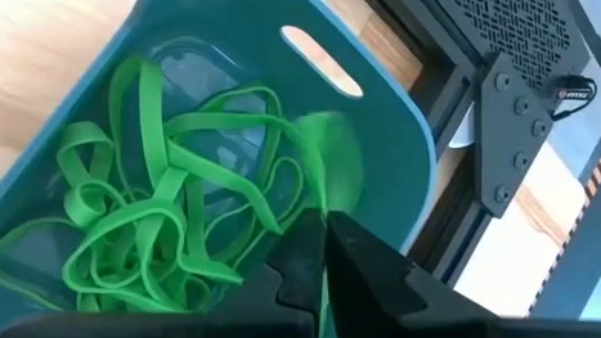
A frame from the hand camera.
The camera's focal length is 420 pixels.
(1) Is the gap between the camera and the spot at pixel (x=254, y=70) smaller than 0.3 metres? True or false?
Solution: True.
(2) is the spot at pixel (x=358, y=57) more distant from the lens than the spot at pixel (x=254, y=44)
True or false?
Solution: False.
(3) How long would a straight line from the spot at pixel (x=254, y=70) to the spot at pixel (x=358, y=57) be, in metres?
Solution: Around 0.050 metres.
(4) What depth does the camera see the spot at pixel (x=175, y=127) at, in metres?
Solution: Around 0.143 metres.
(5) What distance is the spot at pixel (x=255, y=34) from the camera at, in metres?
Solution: Around 0.133 metres.
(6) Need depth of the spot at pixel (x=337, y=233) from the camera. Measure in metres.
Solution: Around 0.091 metres.
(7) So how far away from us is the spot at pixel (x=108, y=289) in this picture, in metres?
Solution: Around 0.126 metres.
